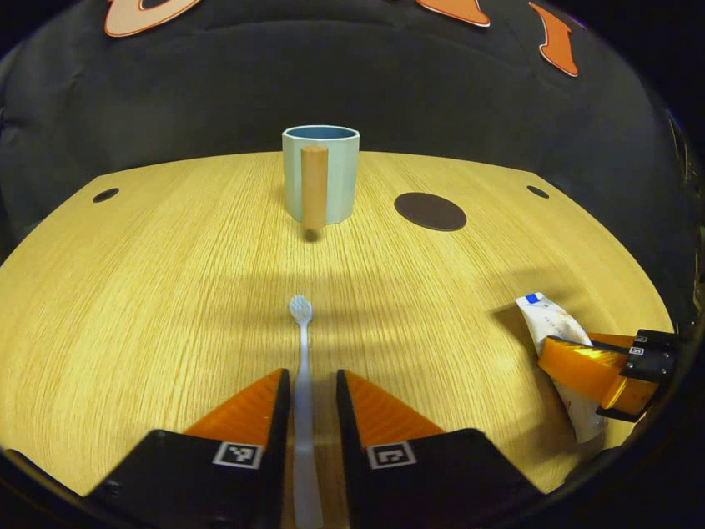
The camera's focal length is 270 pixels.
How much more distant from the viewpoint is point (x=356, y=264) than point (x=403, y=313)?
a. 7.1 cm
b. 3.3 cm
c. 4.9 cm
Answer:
b
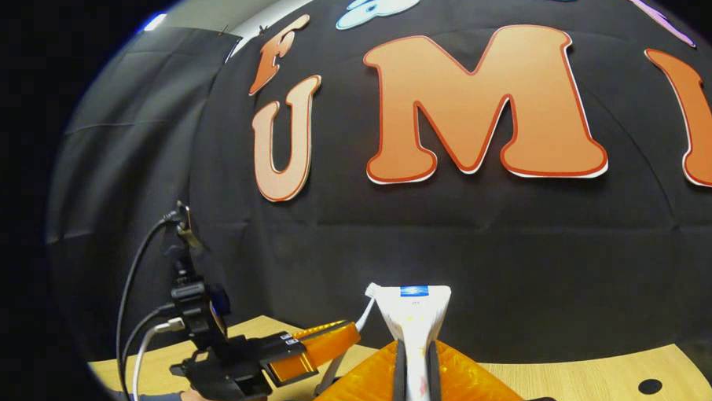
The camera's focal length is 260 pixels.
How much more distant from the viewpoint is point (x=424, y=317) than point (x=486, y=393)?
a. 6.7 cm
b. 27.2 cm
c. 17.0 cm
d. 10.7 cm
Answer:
a
